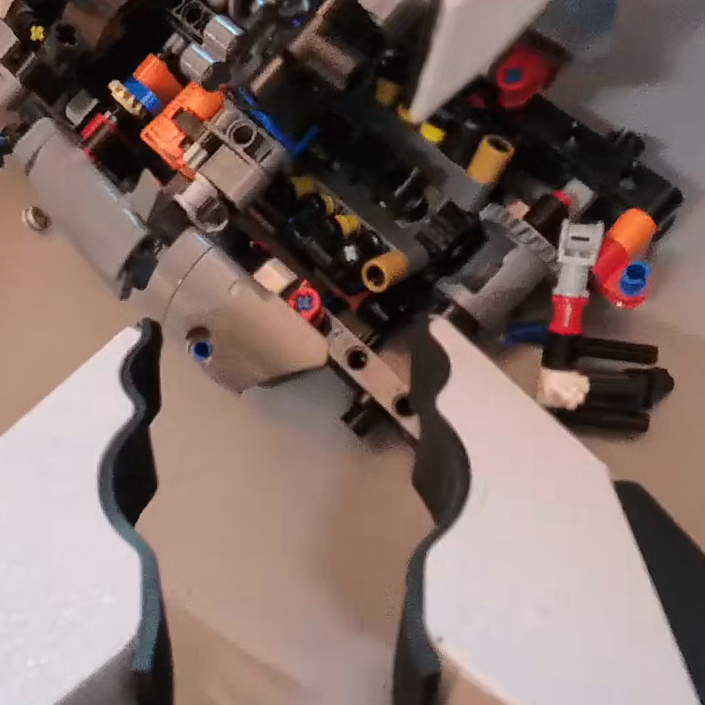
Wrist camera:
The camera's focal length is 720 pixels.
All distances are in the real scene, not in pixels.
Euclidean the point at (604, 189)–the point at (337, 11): 71 mm
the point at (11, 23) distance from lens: 196 mm
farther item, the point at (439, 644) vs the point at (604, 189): The point at (604, 189)
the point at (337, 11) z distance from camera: 140 mm
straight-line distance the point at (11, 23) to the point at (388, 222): 121 mm
